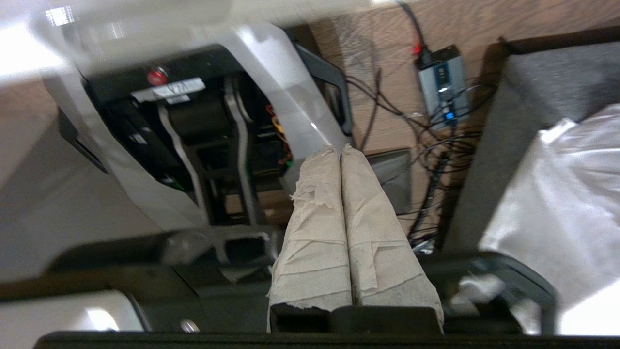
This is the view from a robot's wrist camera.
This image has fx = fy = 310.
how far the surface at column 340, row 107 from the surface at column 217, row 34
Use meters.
0.37 m
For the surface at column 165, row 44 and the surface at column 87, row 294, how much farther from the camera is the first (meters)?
Around 0.20 m, I think.
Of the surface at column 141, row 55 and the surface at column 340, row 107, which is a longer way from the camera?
The more distant is the surface at column 340, row 107.
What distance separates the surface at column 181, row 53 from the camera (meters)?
About 0.47 m.
